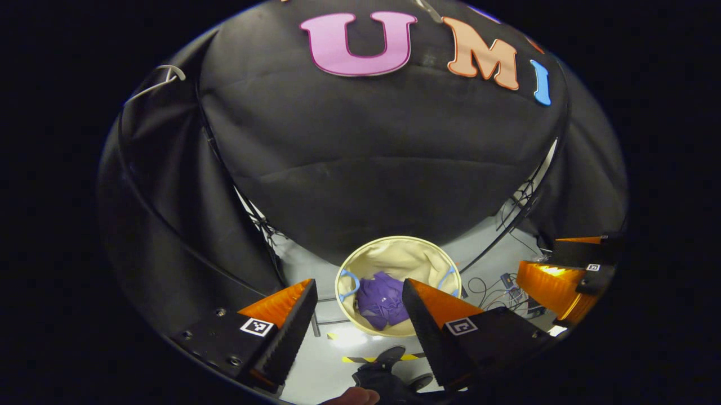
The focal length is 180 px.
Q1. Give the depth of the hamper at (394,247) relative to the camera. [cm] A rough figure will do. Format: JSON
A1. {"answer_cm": 59}

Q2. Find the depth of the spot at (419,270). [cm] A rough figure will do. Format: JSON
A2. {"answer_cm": 67}

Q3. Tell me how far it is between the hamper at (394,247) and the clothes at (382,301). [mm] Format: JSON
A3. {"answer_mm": 368}

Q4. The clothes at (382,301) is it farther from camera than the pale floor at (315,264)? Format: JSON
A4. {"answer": false}

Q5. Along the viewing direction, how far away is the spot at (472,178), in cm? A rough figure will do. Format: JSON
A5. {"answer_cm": 56}

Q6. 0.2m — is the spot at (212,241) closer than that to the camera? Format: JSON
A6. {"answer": false}

